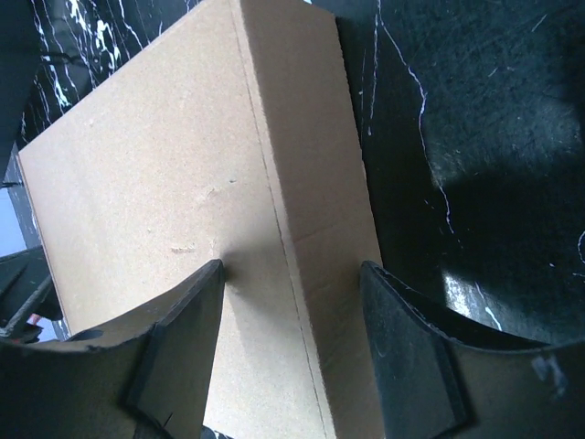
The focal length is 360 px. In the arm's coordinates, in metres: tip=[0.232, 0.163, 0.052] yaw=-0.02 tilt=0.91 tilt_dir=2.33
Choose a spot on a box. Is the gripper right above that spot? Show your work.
Box: pixel (216, 148)
Going straight down, the gripper lands at: (291, 270)
Gap right in the image ≈ -0.022 m
Gap up in the image ≈ 0.051 m
Image right, in the arm's axes = (cos(yaw), sin(yaw)) = (cos(-0.02), sin(-0.02)) = (1.000, -0.020)
Image up, in the arm's axes = (-sin(yaw), cos(yaw)) = (0.020, 1.000)
Move = gap right × image right + gap up × image up = -0.022 × (1.000, -0.020) + 0.051 × (0.020, 1.000) = (-0.021, 0.051) m
Target = tip + move = (0.232, 0.163) + (-0.021, 0.051) = (0.211, 0.214) m
Length of the move = √((-0.021)² + 0.051²) = 0.055 m
Lined up (within 0.02 m)? 0.055 ≥ 0.02, so no
